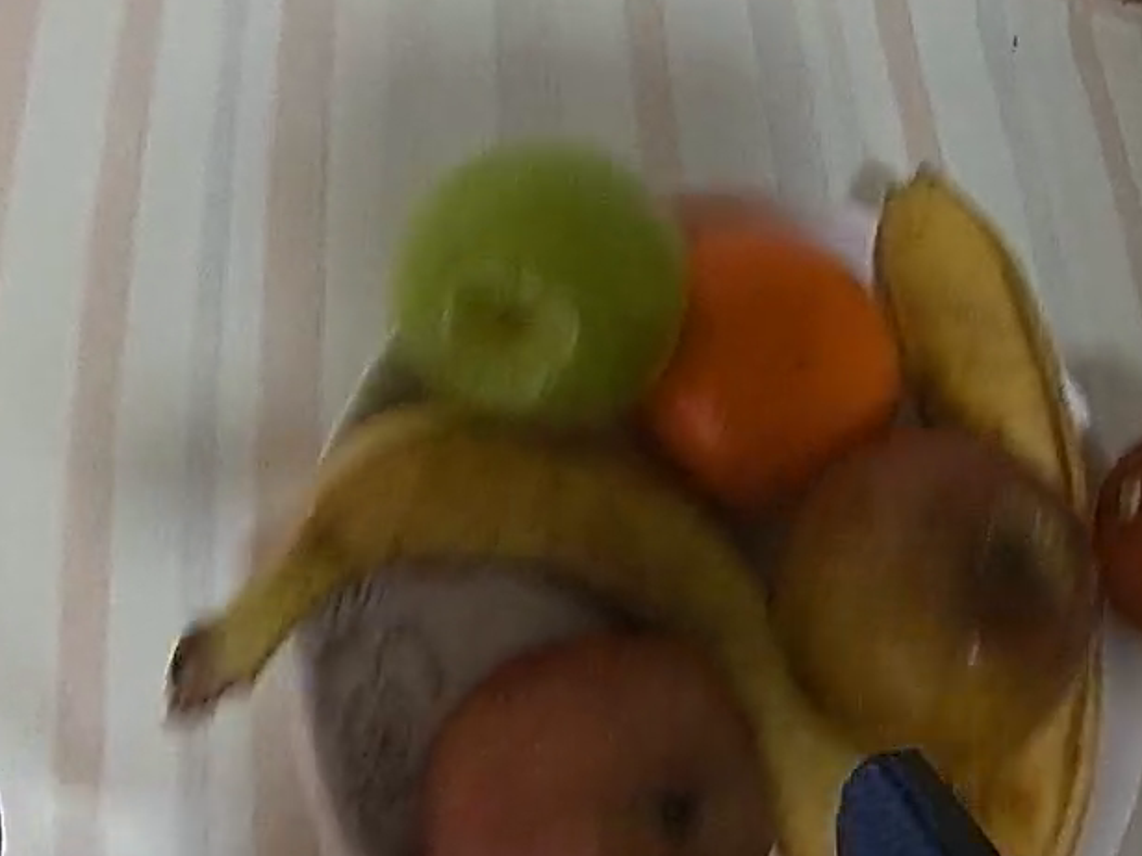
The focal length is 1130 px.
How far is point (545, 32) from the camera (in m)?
0.29
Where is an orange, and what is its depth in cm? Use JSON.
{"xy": [779, 375], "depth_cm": 21.2}
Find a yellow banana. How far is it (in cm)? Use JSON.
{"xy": [419, 482], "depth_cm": 20.3}
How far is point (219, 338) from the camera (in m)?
0.26
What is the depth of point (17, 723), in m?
0.23
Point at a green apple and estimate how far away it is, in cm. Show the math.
Position in the image: (544, 265)
Edge pixels: (397, 254), (683, 308)
Apparent size = √((683 - 397)² + (308 - 254)²) = 291 px
Real size ≈ 5.1 cm
Distance = focal length × real size / apparent size = 1130 × 5.1 / 291 = 19.8 cm
